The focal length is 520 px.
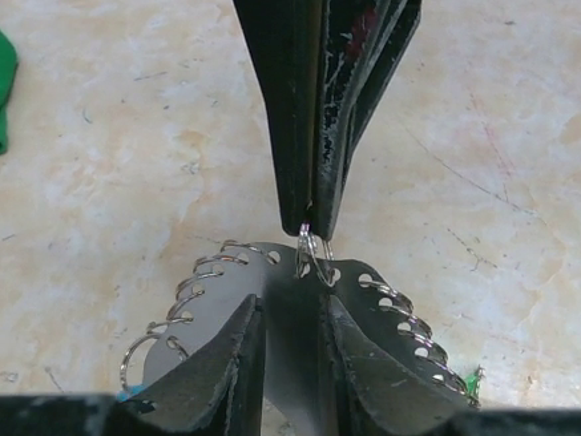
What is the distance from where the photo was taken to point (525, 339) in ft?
0.785

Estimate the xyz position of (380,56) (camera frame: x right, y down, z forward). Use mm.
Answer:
(27, -48, 157)

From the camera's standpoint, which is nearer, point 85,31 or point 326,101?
point 326,101

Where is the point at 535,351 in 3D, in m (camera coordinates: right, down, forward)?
(0.113, 0.062, 0.235)

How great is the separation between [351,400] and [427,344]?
7.4 centimetres

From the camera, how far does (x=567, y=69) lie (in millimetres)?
338

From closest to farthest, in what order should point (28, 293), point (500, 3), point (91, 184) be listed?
point (28, 293)
point (91, 184)
point (500, 3)

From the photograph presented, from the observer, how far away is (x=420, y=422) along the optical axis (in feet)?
0.221

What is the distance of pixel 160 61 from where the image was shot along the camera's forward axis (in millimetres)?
392

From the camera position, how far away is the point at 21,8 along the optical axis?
0.460 meters

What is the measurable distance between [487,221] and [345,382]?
0.707ft

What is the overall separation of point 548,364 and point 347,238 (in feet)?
0.375

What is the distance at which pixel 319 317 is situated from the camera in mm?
135

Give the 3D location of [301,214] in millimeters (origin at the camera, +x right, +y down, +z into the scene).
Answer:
(3, -1, 144)

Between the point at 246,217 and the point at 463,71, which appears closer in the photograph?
the point at 246,217

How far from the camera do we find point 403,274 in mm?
266

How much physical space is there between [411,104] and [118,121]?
0.197 m

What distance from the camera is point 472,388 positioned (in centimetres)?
22.8

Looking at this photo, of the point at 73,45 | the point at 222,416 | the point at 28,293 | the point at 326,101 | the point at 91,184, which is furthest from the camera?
the point at 73,45

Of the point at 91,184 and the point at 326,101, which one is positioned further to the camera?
the point at 91,184

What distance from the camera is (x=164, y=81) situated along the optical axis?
0.378 metres

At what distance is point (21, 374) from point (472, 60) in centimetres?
33.3
